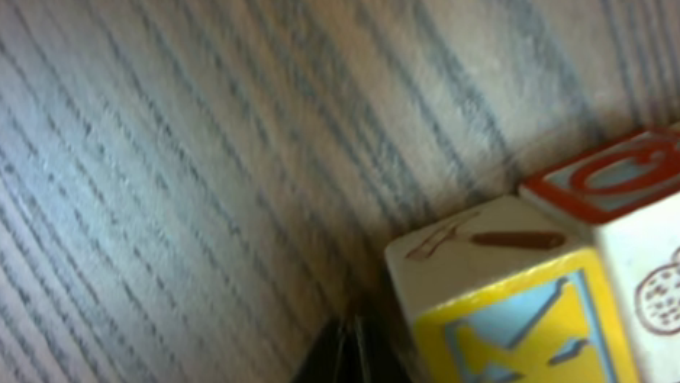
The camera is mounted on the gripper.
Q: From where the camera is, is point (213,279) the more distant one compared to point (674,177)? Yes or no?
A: Yes
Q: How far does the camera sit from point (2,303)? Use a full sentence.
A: The distance from the camera to point (2,303) comes out to 10.1 cm.
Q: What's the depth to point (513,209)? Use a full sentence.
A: The depth of point (513,209) is 8.9 cm.
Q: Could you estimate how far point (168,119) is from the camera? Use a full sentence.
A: Seen from the camera, point (168,119) lies at a depth of 9.2 cm.
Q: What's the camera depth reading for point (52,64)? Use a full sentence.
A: In camera coordinates, point (52,64) has a depth of 8.9 cm.
